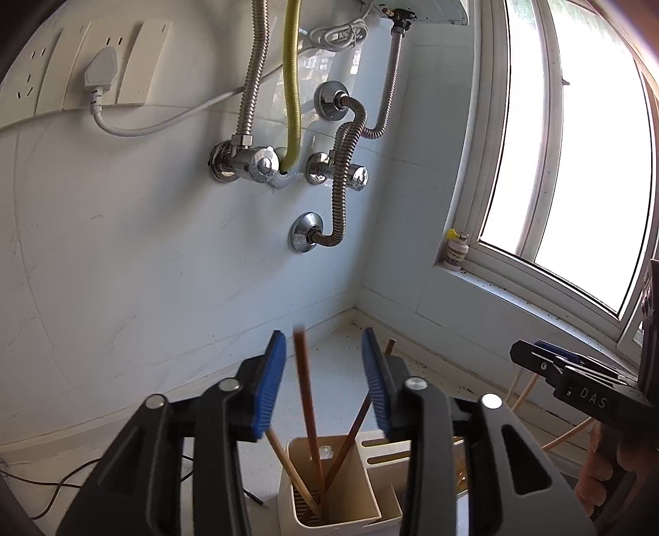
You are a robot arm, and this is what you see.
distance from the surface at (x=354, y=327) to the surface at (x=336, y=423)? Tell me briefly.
Roughly 283 mm in a straight line.

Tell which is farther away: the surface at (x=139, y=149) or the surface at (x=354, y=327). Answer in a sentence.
The farther one is the surface at (x=354, y=327).

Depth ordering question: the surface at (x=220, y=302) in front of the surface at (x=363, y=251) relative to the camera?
yes

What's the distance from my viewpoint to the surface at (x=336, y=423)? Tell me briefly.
356 mm or so.

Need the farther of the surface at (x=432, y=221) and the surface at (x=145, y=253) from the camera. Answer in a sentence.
My answer is the surface at (x=432, y=221).

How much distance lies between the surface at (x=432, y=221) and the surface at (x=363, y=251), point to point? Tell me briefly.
Straight line: 165 mm.

